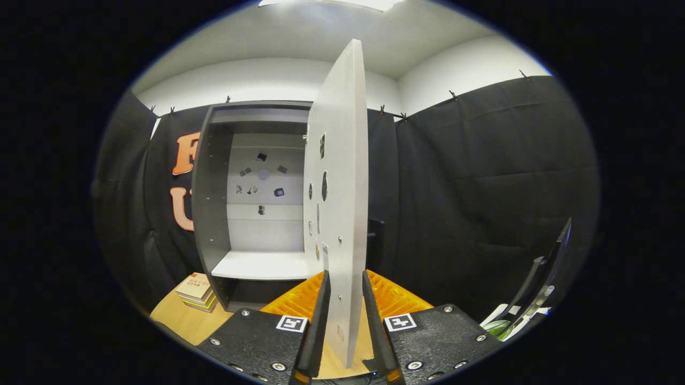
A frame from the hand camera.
> Identify whichever of point (279,168) and point (391,212) lies farther from the camera.
point (391,212)
> Identify whichever of point (438,240) and point (494,168) lies farther from the camera.
point (438,240)
> Identify whichever of point (416,264) and point (265,203) lies farther from the camera.
point (416,264)
